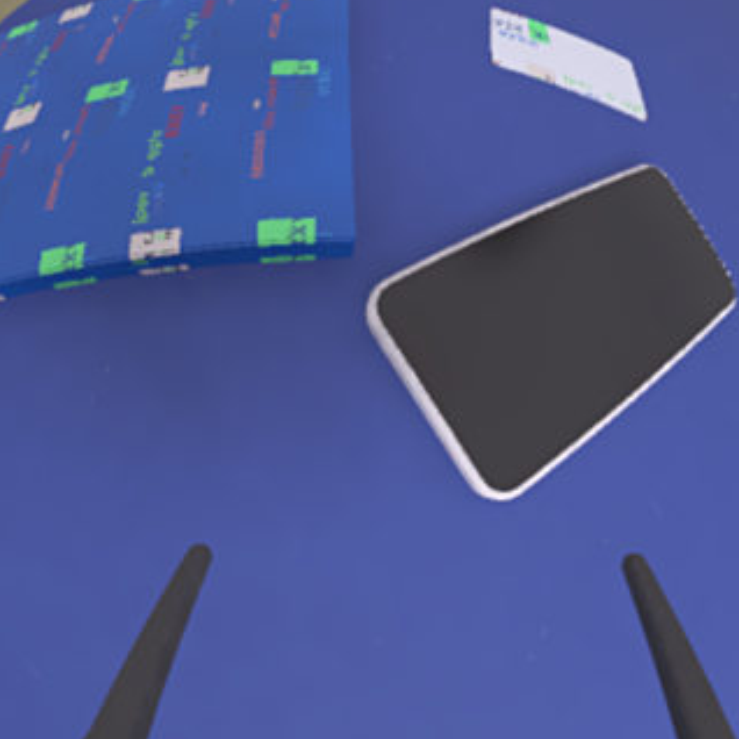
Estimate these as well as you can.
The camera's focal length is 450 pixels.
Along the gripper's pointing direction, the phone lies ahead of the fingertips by 7 centimetres.
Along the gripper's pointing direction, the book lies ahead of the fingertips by 8 centimetres.
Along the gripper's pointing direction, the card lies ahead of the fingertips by 18 centimetres.
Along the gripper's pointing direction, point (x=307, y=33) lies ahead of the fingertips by 13 centimetres.
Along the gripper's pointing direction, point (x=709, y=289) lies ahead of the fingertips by 10 centimetres.
